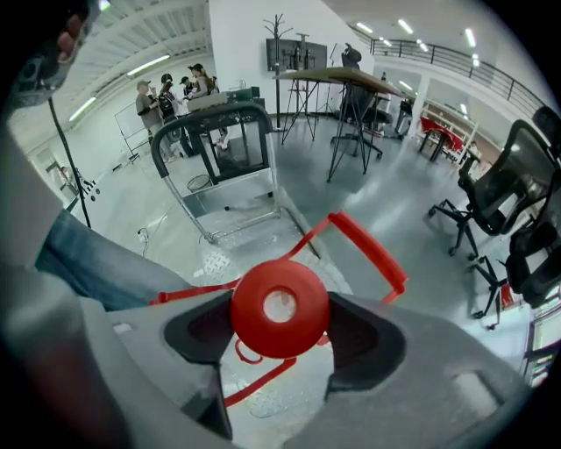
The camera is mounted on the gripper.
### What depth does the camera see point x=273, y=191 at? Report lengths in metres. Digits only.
0.727

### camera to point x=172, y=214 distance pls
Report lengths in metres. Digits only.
1.161

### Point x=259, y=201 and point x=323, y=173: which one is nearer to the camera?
point x=323, y=173

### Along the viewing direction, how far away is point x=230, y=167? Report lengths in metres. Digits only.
1.012

